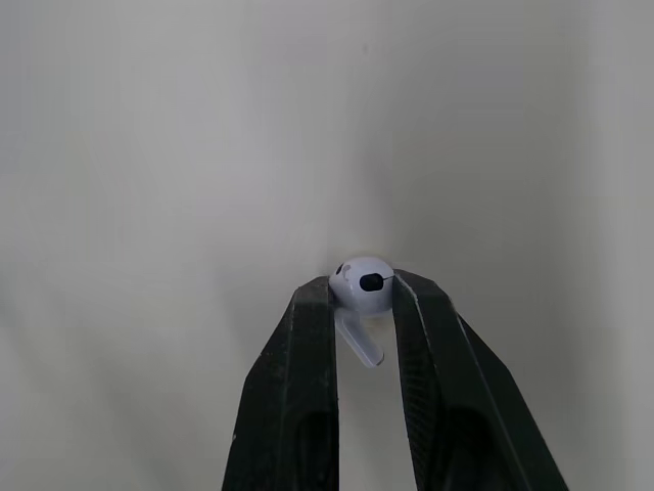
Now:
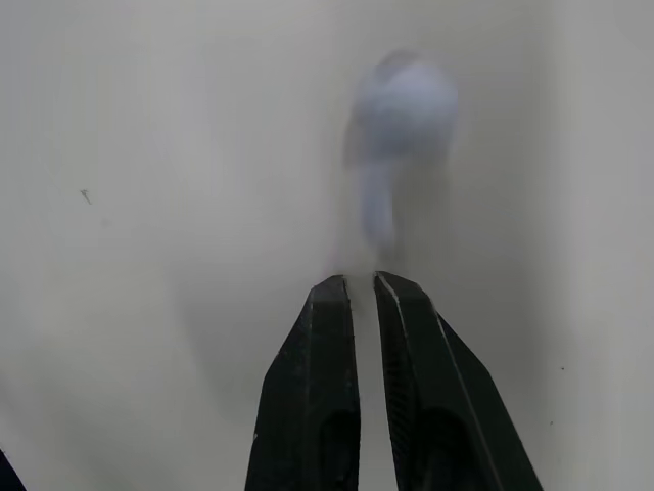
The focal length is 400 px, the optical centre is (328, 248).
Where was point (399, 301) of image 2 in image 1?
on the gripper
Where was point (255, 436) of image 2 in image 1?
on the gripper
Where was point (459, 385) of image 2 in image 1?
on the gripper
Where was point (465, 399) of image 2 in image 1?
on the gripper
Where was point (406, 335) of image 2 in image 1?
on the gripper
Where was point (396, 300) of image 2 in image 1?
on the gripper
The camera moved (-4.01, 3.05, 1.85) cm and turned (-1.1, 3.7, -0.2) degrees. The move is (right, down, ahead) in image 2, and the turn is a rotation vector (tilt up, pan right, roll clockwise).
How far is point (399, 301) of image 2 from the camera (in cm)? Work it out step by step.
In image 1: it moves with the camera, so can't triangulate
Depth by eye: about 7.7 cm
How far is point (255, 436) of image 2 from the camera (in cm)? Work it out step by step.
In image 1: it moves with the camera, so can't triangulate
Depth by eye: about 6.0 cm
